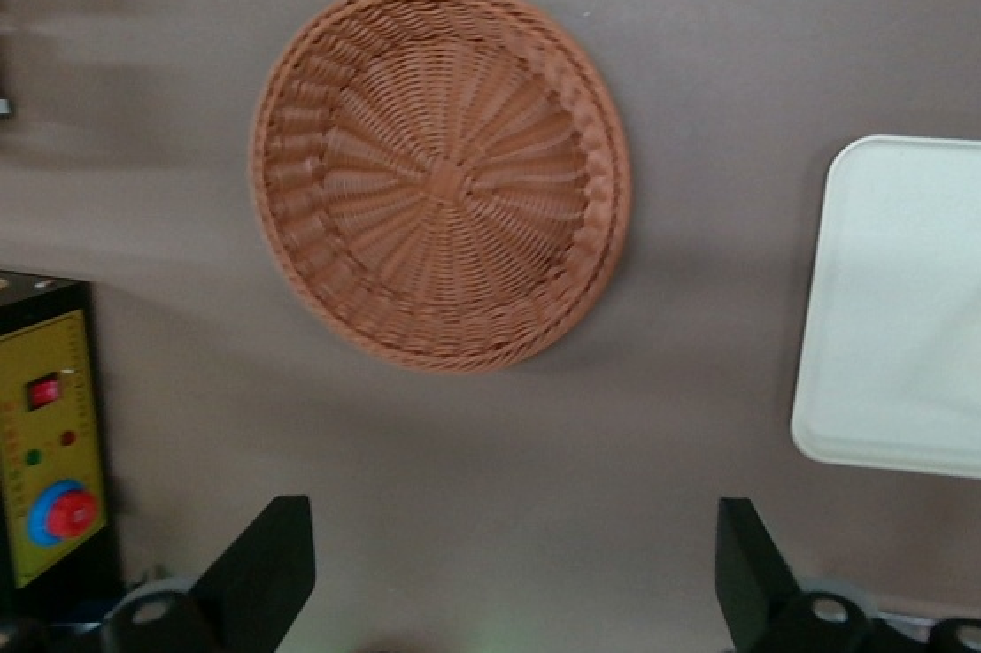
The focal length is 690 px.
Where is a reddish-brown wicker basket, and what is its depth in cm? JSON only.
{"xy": [443, 163], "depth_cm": 54.2}
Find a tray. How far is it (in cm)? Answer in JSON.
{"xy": [934, 223], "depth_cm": 51.5}
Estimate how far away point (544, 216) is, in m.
0.542
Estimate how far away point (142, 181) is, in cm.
60.0
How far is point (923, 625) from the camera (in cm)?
59.4
